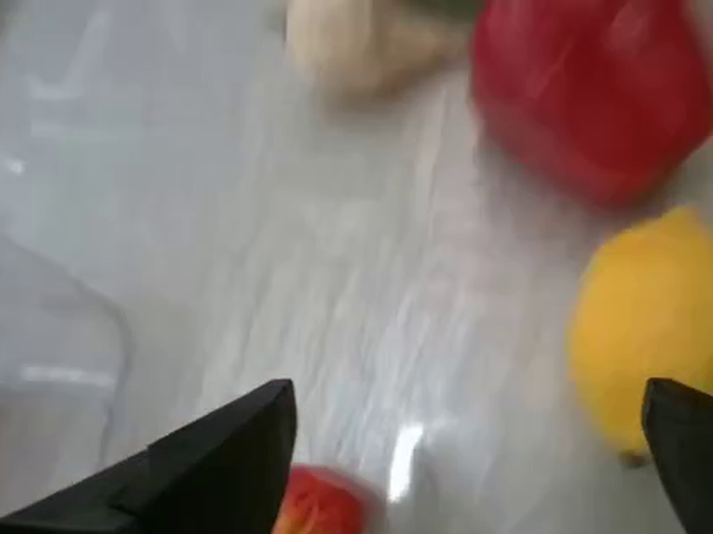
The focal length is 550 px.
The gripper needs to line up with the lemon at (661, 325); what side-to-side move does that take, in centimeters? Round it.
Right 5 centimeters

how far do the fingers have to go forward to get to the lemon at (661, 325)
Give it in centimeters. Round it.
3 centimeters

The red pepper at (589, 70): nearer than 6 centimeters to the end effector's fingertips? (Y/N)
N

